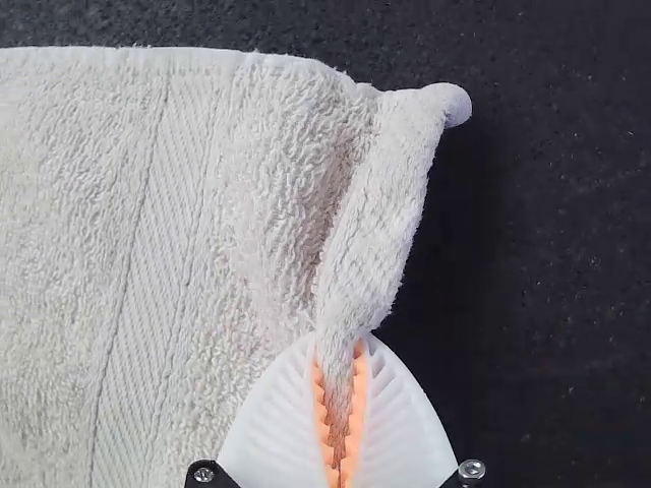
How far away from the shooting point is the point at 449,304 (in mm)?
137

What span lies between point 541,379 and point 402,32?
0.104 m

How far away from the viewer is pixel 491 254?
0.138m

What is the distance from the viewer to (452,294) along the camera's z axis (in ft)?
0.452

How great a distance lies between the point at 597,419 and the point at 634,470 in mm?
22

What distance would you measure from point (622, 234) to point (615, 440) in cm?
5.6

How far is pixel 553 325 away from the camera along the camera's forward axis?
0.132m

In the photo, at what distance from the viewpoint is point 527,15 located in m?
0.146

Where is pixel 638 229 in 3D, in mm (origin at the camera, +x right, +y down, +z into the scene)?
(83, -7, 132)

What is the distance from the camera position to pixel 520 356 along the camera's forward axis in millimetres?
132

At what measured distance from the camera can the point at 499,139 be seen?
0.142m

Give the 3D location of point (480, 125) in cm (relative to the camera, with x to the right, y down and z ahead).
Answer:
(4.0, -3.5, 14.3)

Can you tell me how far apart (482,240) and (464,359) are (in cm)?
3.0

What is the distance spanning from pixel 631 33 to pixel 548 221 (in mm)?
74

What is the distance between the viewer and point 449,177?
0.143 m

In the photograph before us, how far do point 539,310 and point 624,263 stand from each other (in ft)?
0.092

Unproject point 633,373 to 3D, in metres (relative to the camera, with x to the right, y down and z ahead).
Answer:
(0.080, 0.031, 0.126)

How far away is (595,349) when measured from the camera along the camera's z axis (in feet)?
0.424
